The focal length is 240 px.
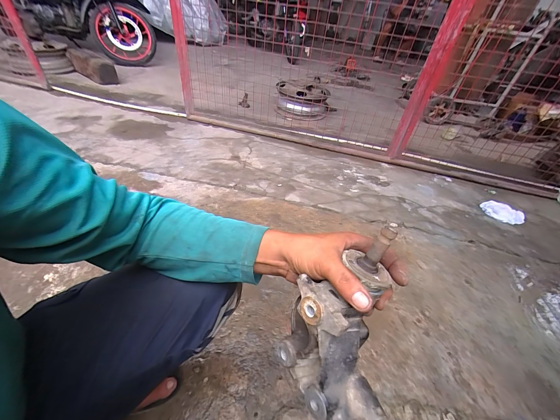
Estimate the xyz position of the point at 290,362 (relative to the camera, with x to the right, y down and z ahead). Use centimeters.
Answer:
(1.1, 17.0, 26.8)

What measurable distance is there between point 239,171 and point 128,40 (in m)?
1.77

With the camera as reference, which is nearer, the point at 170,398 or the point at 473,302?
the point at 170,398

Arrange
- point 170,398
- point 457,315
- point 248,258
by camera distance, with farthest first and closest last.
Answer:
1. point 457,315
2. point 170,398
3. point 248,258

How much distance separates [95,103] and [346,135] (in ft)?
5.41

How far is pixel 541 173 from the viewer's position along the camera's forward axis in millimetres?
1306

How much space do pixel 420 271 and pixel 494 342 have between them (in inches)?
9.97

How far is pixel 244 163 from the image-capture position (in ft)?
4.00

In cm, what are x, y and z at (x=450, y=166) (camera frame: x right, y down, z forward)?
(102.8, -26.0, 144.8)

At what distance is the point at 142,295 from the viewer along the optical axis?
330 mm

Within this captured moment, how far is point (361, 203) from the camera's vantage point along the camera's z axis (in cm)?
108.8

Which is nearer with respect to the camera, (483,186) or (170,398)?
(170,398)

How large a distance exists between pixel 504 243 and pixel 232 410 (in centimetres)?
116.3

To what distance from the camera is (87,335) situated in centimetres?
31.1

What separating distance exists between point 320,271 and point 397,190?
112.4cm

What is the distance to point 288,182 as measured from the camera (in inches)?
45.43

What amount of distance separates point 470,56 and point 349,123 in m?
1.23

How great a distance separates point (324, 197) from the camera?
3.604 ft

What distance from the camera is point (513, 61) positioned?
1.80m

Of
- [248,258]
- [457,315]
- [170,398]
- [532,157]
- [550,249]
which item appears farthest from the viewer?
[532,157]

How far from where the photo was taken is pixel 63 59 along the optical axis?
174.0cm

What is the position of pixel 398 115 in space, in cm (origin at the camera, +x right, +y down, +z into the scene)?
(65.3, -52.5, 132.7)

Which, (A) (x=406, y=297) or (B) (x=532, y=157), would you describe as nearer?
(A) (x=406, y=297)
